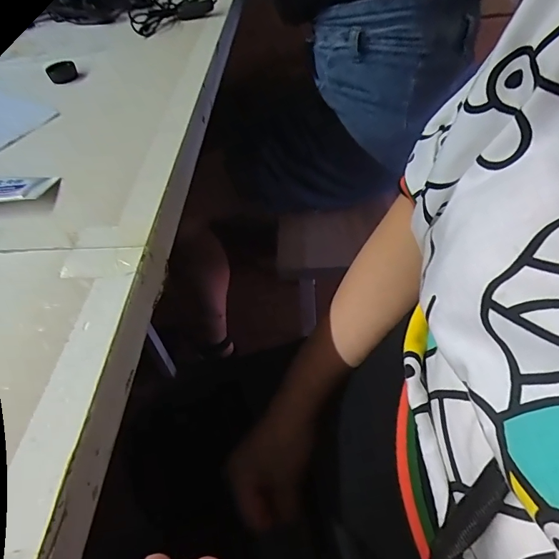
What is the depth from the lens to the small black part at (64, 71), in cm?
43.7
